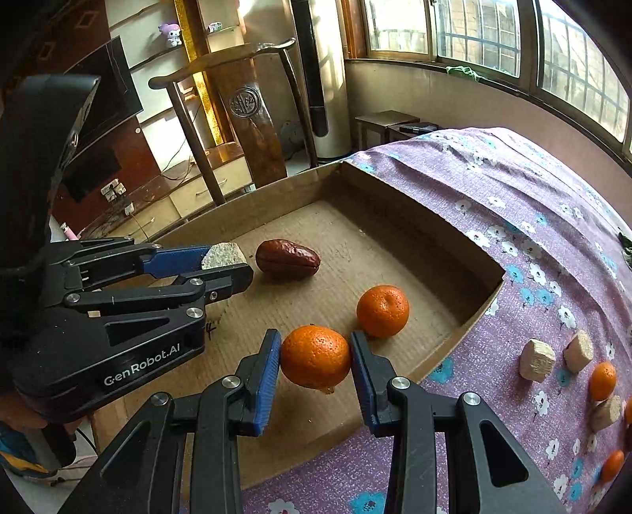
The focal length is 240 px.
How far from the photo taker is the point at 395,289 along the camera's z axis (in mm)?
148

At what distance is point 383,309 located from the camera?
0.141 m

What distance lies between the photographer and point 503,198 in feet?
0.788

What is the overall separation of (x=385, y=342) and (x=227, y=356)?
11.0 centimetres

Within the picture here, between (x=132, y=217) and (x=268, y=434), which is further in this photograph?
(x=132, y=217)

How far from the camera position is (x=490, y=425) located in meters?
0.048

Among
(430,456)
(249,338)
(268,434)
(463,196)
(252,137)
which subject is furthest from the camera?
(252,137)

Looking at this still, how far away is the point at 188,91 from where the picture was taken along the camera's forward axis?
4.037 ft

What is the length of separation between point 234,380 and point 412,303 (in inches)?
5.48

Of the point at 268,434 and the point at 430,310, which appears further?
the point at 430,310

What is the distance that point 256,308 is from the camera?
179 mm

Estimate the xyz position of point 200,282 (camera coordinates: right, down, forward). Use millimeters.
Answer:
(-56, 5, 113)

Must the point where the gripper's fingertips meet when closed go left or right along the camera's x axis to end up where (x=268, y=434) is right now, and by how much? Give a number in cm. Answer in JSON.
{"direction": "left", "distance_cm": 2.8}

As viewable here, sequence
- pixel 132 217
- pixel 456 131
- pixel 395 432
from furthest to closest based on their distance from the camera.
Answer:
pixel 132 217 > pixel 456 131 > pixel 395 432

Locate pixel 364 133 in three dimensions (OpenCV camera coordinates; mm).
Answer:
(336, -897, 1360)

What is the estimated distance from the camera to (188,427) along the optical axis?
0.197 feet

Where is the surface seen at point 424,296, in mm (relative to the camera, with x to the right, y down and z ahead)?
(86, 18, 172)

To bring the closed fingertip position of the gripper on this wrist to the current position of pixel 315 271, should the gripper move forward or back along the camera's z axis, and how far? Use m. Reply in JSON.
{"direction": "forward", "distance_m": 0.058}

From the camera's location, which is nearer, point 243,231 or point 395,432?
point 395,432

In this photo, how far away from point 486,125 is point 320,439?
1.482 metres

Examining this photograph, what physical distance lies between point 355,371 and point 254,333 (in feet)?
0.294

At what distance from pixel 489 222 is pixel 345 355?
22.7 cm

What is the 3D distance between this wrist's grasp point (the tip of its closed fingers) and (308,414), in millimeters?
50

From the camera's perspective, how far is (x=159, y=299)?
0.287ft

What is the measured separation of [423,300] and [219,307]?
159mm

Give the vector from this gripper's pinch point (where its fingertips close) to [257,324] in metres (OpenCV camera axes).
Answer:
(-0.041, 0.001, 0.041)

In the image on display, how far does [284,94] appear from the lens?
1537 millimetres
